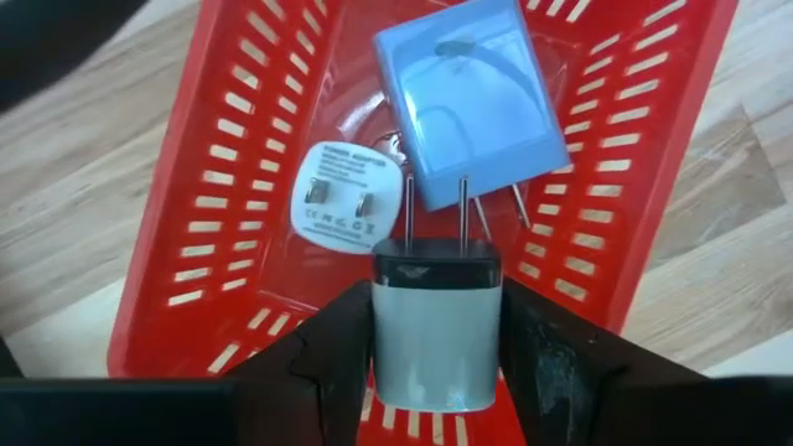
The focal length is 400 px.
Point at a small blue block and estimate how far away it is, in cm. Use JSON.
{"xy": [472, 105], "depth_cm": 11.2}
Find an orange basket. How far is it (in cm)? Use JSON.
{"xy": [229, 279], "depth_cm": 13.0}
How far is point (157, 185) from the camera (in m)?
0.09
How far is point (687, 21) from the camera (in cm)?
9.4
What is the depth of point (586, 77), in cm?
13.2
